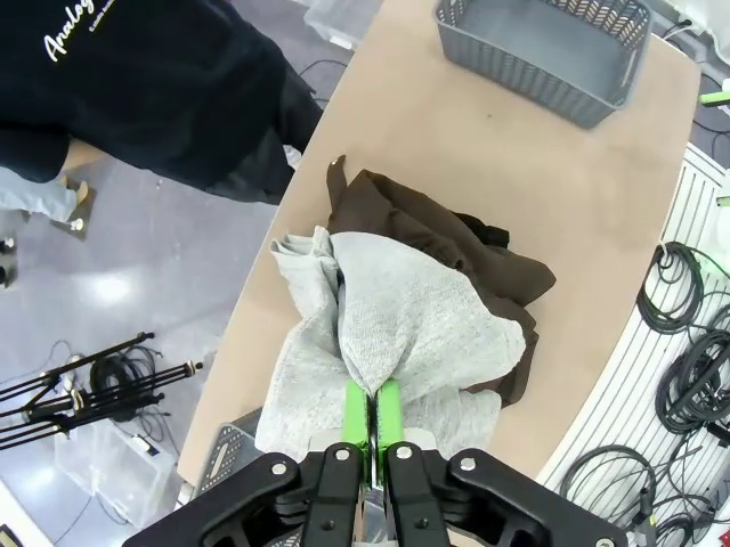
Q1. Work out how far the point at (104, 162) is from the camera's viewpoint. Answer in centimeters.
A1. 182.3 centimeters

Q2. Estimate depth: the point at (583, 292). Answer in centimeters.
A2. 57.8 centimeters

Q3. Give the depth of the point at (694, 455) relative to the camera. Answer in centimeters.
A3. 64.8 centimeters

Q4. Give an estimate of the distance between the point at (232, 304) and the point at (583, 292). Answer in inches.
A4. 55.1 inches

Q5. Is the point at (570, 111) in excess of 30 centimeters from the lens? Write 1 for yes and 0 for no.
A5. 1

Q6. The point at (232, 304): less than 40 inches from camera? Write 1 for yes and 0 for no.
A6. 0

